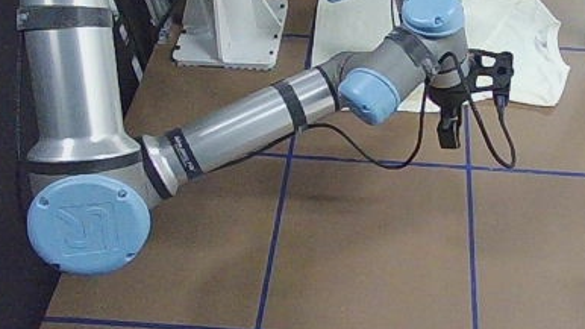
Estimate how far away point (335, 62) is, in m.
0.82
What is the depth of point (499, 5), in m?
1.54
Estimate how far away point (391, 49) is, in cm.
71.4
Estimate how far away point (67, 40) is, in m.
0.57
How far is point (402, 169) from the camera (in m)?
1.23
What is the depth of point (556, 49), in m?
1.44
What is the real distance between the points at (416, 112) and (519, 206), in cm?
32.8
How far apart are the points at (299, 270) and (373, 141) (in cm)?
35.3
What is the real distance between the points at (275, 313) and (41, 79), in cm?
60.7
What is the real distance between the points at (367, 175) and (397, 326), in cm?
34.4
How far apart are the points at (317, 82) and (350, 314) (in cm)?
45.7
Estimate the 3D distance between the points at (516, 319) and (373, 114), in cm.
54.3
